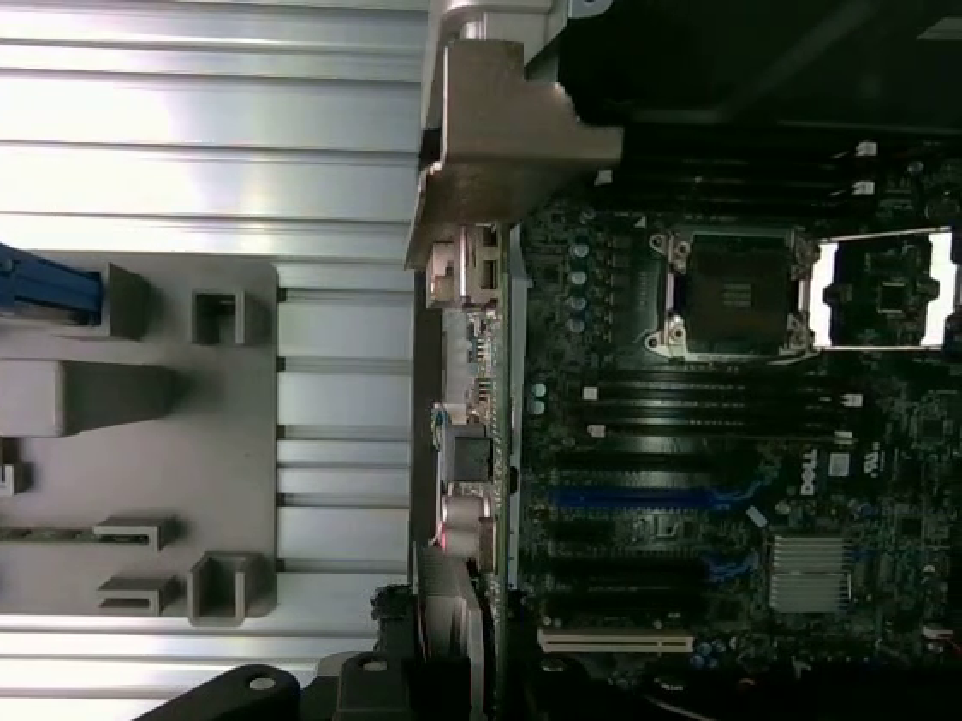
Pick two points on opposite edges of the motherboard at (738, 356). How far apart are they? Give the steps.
Physical size ~ 29.9 cm
Endpoints: (736, 147), (741, 667)
Apparent size = sqrt((741 - 736)**2 + (667 - 147)**2) = 520 px
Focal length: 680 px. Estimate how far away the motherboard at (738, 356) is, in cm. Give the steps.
Depth = focal length * physical size / apparent size = 680 * 29.9 / 520 = 39.1 cm
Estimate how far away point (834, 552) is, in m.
0.384
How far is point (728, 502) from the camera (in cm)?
38.4
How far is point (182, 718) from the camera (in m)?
0.090
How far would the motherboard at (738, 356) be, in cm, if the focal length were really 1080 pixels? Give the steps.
Depth = focal length * physical size / apparent size = 1080 * 29.9 / 520 = 62.1 cm
